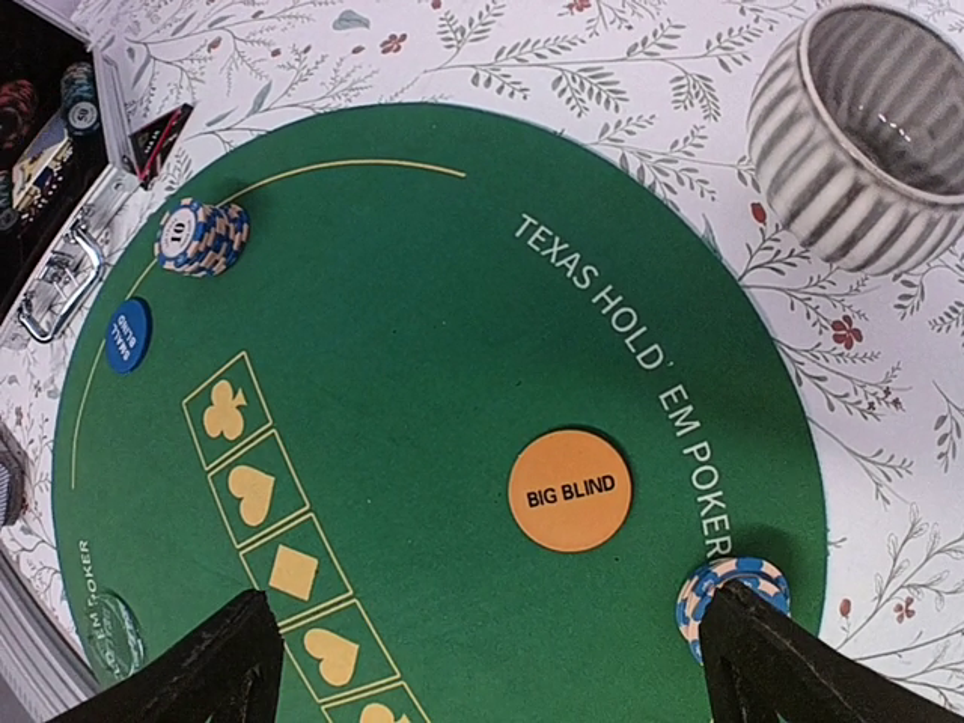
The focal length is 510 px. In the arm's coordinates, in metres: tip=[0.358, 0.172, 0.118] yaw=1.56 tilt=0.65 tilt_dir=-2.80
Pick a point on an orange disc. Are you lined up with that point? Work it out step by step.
Orange disc: at (570, 485)
Going straight down, the gripper lands at: (557, 531)
Error right in the picture: about 0.005 m
Error up in the picture: about 0.018 m
Picture right, in the arm's axes = (cos(yaw), sin(yaw)) = (cos(1.56), sin(1.56)) = (0.011, 1.000)
Picture up, in the arm's axes = (-sin(yaw), cos(yaw)) = (-1.000, 0.011)
Move = error right * picture right + error up * picture up = 0.005 * (0.011, 1.000) + 0.018 * (-1.000, 0.011) = (-0.018, 0.005) m
Target = tip + move = (0.358, 0.172) + (-0.018, 0.005) = (0.340, 0.177) m
Distance to move = sqrt((-0.018)^2 + 0.005^2) = 0.019 m
Lined up (within 0.02 m)? 0.019 < 0.02, so yes
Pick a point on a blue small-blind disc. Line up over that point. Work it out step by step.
Blue small-blind disc: at (128, 330)
Going straight down, the gripper lands at: (557, 531)
Error right in the picture: about -0.260 m
Error up in the picture: about 0.103 m
Picture right, in the arm's axes = (cos(yaw), sin(yaw)) = (cos(1.56), sin(1.56)) = (0.011, 1.000)
Picture up, in the arm's axes = (-sin(yaw), cos(yaw)) = (-1.000, 0.011)
Move = error right * picture right + error up * picture up = -0.260 * (0.011, 1.000) + 0.103 * (-1.000, 0.011) = (-0.106, -0.259) m
Target = tip + move = (0.358, 0.172) + (-0.106, -0.259) = (0.252, -0.087) m
Distance to move = sqrt((-0.106)^2 + (-0.259)^2) = 0.280 m
Already lined up (within 0.02 m)? 0.280 >= 0.02, so no
